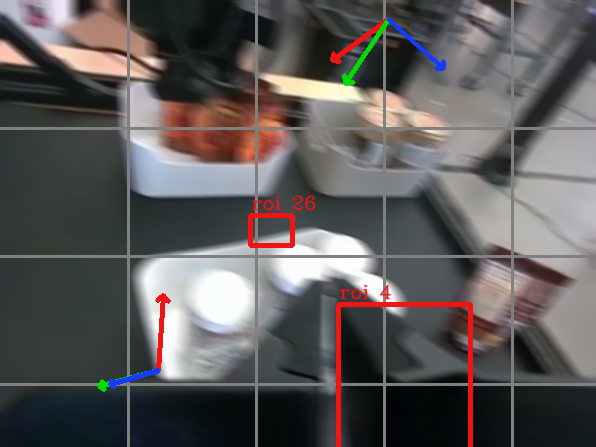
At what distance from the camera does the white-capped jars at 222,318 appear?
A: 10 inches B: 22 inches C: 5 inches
A: 10 inches
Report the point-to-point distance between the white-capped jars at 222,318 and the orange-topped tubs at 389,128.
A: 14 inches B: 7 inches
A: 14 inches
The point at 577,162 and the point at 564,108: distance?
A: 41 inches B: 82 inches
A: 41 inches
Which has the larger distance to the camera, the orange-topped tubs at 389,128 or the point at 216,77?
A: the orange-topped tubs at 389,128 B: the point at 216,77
A: the orange-topped tubs at 389,128
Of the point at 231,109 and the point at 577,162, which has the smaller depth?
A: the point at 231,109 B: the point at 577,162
A: the point at 231,109
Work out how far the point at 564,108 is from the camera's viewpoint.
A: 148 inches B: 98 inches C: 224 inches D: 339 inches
A: 148 inches
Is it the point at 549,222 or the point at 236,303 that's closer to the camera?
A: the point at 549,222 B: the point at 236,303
B: the point at 236,303
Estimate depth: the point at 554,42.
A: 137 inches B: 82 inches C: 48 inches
A: 137 inches
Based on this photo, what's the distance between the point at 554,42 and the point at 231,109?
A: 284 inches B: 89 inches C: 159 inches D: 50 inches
C: 159 inches
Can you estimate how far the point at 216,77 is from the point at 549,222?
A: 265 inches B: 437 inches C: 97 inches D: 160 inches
C: 97 inches
